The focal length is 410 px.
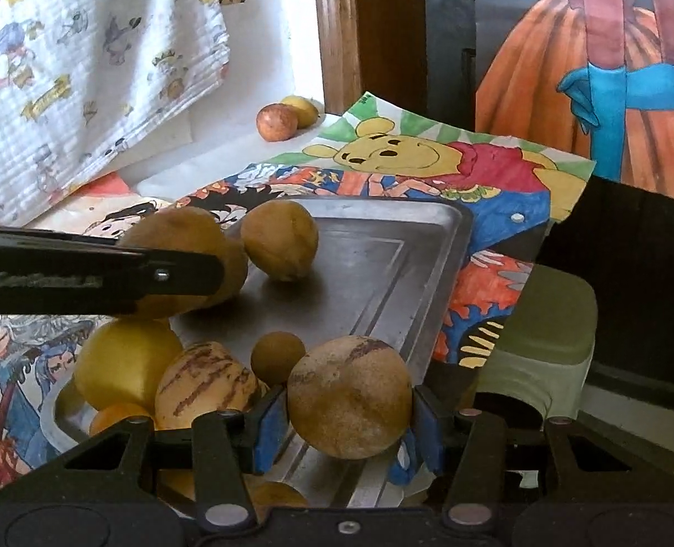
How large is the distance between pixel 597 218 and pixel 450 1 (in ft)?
1.660

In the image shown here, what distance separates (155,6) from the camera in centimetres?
42.7

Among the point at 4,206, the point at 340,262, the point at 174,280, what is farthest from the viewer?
the point at 4,206

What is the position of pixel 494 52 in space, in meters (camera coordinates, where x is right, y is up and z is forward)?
(0.286, 0.413, 0.651)

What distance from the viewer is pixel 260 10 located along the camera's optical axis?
573mm

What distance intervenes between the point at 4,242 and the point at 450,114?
0.813 meters

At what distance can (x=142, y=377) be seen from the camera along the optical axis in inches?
6.88

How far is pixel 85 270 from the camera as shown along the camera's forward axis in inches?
4.28

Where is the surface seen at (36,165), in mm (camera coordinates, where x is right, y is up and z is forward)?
(-355, 133, 385)

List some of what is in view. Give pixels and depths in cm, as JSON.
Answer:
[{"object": "striped pale fruit", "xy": [206, 385], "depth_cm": 15.9}, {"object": "printed cloth", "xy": [39, 52], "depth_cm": 33.0}, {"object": "metal tray", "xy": [389, 268], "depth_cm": 28.7}, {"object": "small brown ball-shaped fruit", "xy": [278, 353], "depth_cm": 20.0}]

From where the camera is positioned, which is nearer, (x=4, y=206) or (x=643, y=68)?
(x=4, y=206)

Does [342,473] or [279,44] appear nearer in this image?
[342,473]

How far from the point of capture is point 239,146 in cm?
60.5

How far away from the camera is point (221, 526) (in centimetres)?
5.0

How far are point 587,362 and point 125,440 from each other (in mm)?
669

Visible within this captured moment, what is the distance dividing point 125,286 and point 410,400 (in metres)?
0.100

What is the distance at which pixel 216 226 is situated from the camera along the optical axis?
0.203 meters

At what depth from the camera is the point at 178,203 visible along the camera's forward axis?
0.437 metres
